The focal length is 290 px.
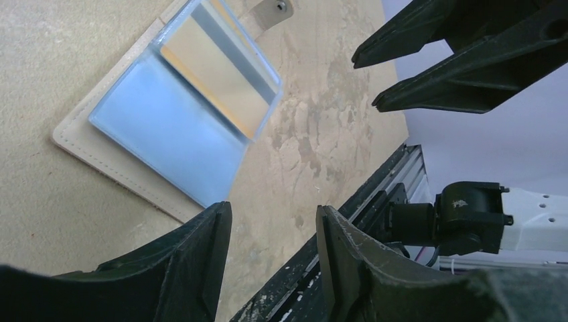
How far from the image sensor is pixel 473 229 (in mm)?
347

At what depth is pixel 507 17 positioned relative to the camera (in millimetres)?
164

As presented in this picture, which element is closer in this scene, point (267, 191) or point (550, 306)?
point (550, 306)

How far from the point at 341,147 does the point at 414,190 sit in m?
0.305

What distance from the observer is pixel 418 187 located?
2.017 ft

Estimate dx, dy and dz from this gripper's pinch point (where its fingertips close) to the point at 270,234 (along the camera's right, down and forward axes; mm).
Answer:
(-8, 37, 100)

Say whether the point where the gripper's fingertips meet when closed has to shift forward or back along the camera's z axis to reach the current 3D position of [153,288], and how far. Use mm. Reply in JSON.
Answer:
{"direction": "back", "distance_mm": 83}

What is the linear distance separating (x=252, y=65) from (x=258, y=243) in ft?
0.460

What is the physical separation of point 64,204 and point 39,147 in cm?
2.8

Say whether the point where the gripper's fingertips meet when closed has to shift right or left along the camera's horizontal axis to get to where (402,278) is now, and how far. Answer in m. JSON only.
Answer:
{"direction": "right", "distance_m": 0.030}

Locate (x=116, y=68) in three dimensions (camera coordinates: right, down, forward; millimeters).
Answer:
(-93, -51, 155)

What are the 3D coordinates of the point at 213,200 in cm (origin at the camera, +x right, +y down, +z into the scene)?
(-4.9, 2.5, 19.1)

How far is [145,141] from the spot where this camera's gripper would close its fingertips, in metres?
0.079

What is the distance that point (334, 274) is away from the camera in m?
0.104

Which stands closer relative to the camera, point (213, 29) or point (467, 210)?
point (213, 29)

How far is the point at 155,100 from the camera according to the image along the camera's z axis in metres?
0.165

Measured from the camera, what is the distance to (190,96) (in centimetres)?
18.6

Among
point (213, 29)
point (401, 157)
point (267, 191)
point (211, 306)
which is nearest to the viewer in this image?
point (211, 306)

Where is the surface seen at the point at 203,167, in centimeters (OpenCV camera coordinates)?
(-5.5, 0.3, 18.7)

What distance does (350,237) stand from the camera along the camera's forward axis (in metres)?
0.096

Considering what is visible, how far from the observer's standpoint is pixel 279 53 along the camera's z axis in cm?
28.6

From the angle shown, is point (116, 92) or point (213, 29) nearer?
point (116, 92)

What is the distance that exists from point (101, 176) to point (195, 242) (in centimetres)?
8.7

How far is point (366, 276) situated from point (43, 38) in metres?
0.174

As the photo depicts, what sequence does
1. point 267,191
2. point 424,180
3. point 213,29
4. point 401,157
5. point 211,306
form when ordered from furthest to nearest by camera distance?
point 424,180
point 401,157
point 267,191
point 213,29
point 211,306

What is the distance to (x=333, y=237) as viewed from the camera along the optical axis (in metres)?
0.106

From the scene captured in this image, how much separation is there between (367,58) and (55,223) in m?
0.186
